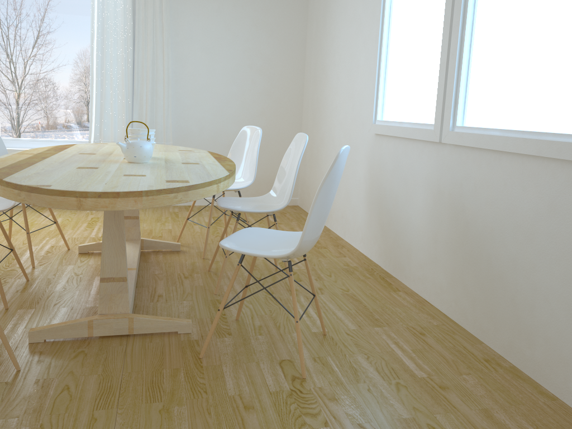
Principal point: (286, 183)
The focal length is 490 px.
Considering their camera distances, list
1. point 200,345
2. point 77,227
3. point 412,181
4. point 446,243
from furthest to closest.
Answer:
point 77,227 → point 412,181 → point 446,243 → point 200,345

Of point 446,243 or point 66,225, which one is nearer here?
point 446,243

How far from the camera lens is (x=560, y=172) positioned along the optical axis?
188 cm

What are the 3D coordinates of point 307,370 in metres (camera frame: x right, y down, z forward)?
(0.09, 0.75, 1.98)

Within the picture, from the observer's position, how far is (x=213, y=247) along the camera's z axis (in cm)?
365

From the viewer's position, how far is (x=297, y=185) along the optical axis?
541cm

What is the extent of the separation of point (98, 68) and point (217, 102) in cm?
116

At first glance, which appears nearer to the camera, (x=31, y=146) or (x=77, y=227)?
(x=77, y=227)

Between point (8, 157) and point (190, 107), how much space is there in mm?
2630

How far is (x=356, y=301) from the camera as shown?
274 cm

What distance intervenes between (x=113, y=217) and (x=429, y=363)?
4.88 ft

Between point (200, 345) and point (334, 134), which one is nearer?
point (200, 345)

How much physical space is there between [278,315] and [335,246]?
1422mm

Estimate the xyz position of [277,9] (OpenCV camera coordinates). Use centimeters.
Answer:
(-8, -178, 507)

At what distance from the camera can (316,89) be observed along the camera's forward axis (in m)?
4.84

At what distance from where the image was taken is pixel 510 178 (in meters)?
2.14

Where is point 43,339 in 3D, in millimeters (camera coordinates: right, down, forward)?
(-1033, 666, 2103)

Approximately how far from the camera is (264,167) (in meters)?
5.29

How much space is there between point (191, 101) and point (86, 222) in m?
1.59

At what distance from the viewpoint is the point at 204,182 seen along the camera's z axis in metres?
1.99

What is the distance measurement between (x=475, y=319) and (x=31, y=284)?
236 cm

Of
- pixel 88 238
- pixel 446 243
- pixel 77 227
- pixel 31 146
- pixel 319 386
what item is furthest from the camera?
pixel 31 146

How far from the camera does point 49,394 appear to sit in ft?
5.70
